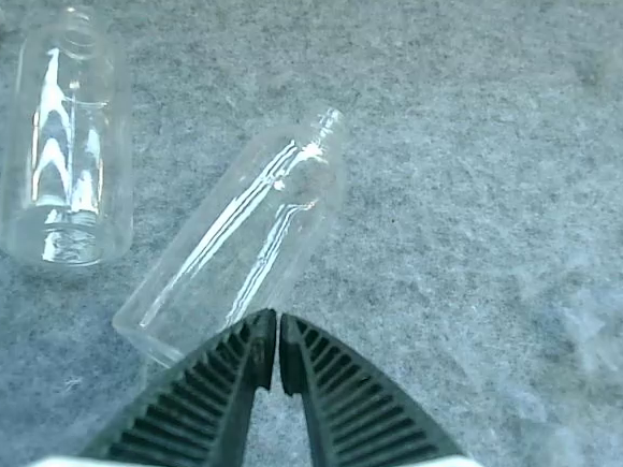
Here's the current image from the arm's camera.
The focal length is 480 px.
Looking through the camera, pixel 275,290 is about 18.2 cm away.
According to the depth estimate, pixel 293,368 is 10.9 cm from the camera.
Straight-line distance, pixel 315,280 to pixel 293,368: 7.8 cm.
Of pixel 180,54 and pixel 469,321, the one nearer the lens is pixel 469,321.
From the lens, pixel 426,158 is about 21.7 cm away.
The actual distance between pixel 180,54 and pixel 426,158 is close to 12.8 cm.
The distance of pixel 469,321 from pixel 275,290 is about 7.4 cm.
